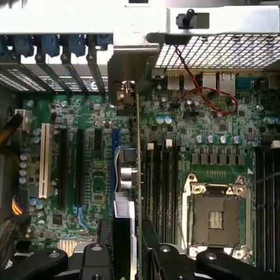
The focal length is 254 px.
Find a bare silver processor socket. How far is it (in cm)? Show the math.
Pixel: (215, 216)
Edge pixels: (181, 215), (251, 218)
Apparent size = √((251 - 181)² + (218 - 215)²) = 70 px
Real size ≈ 7.8 cm
Distance from the camera = focal length × real size / apparent size = 254 × 7.8 / 70 = 28.3 cm
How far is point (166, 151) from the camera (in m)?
0.290
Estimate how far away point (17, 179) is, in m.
0.312
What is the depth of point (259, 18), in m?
0.147
